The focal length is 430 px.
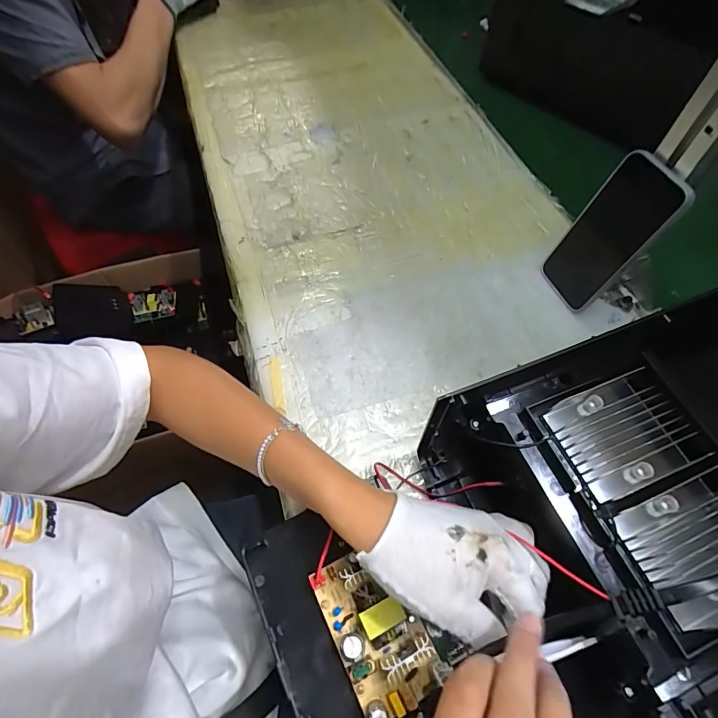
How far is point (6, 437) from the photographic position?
25.4 cm

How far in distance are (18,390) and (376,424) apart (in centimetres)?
26.7

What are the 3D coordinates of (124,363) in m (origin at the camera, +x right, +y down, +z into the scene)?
(-0.182, 0.004, 0.332)

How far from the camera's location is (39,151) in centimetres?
77.6

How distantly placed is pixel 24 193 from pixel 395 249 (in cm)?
89.0

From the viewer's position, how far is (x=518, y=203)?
1.797ft

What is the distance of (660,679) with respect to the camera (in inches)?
9.00

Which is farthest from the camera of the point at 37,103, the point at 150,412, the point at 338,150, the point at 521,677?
the point at 37,103

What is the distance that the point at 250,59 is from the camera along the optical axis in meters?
0.75

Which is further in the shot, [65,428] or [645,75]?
[645,75]

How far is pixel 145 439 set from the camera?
2.459ft

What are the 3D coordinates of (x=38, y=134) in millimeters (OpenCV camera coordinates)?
(-555, -389, 740)

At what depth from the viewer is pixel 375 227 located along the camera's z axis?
0.52 metres

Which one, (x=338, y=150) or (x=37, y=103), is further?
(x=37, y=103)

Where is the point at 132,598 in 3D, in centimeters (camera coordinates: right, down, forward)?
(-14.0, 14.8, 26.3)

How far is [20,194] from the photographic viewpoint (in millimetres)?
917

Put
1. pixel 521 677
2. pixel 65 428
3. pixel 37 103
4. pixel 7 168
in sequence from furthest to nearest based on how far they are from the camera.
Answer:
pixel 7 168 → pixel 37 103 → pixel 65 428 → pixel 521 677

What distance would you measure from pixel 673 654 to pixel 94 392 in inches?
15.57

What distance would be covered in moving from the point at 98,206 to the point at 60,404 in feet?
2.50

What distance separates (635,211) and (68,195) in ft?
3.25

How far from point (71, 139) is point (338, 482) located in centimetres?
81.2

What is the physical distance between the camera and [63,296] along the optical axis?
0.94m
